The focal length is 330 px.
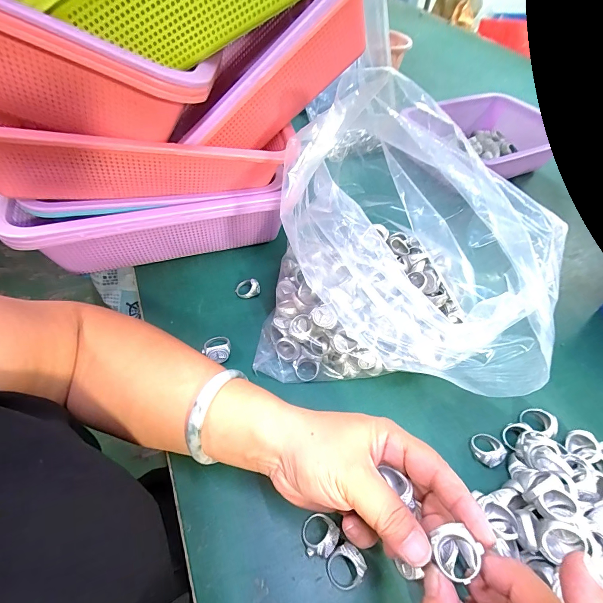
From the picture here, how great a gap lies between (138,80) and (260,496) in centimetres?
30.9

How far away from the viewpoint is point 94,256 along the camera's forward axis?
0.342 metres

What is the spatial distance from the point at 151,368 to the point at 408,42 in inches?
37.44

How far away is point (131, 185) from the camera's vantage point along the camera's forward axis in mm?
311

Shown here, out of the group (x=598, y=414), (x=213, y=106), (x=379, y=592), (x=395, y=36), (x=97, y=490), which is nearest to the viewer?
(x=97, y=490)

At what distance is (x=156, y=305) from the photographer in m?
0.357

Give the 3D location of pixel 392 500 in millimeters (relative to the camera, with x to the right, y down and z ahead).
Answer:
(50, 110, 184)

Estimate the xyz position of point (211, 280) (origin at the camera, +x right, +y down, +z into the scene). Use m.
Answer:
(-0.105, -0.024, 0.385)

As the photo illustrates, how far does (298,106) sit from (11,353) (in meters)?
0.326

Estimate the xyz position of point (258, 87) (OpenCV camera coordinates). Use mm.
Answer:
(-38, -190, 295)

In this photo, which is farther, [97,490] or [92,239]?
[92,239]

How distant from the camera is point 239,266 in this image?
1.320 ft

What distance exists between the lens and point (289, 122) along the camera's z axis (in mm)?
359

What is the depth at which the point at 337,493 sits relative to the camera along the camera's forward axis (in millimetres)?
185

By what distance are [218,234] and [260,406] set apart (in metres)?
0.228

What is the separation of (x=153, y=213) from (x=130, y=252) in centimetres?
6.3

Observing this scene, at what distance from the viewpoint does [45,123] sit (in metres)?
0.247

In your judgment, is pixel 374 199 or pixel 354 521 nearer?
pixel 354 521

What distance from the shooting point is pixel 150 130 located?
26.9 centimetres

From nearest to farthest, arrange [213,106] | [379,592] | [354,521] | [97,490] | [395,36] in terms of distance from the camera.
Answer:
1. [97,490]
2. [354,521]
3. [379,592]
4. [213,106]
5. [395,36]

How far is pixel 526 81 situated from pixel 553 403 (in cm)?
97.4

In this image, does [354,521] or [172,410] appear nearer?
[354,521]

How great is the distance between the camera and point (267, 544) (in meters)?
0.239
